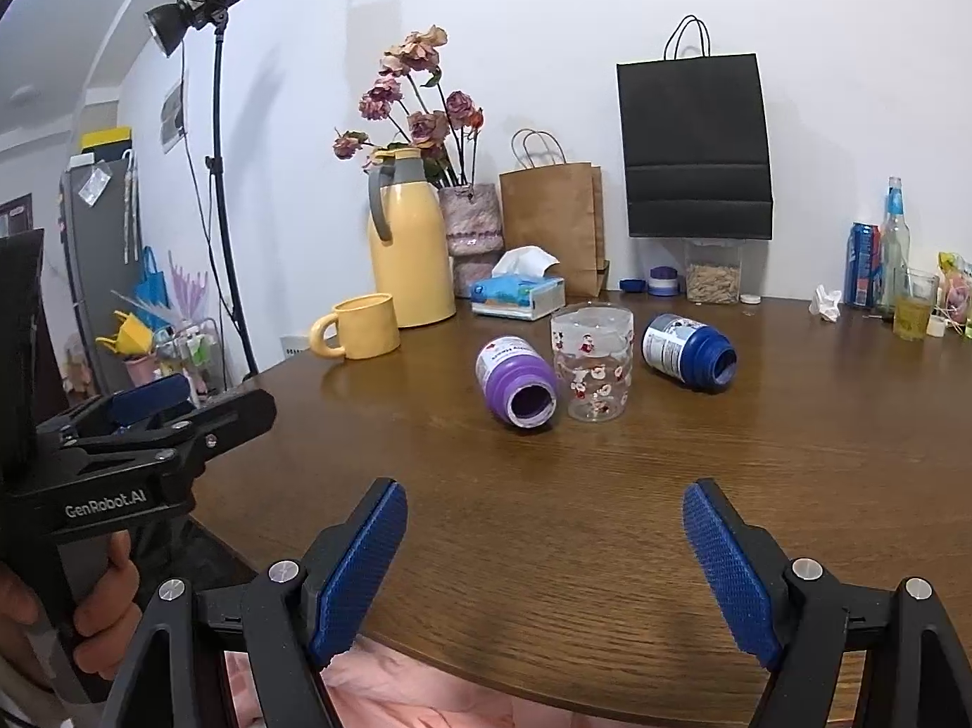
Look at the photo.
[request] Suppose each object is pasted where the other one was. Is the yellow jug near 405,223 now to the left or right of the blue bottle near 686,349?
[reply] right
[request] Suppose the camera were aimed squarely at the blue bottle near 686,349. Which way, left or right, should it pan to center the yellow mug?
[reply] left
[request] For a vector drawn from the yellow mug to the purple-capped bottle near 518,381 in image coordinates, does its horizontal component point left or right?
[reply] right
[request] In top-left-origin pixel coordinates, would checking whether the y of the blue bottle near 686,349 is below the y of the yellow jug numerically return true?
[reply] no
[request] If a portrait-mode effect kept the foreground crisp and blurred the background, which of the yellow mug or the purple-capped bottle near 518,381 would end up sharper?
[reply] the purple-capped bottle
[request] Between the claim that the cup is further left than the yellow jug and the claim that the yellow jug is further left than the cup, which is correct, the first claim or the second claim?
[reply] the second claim
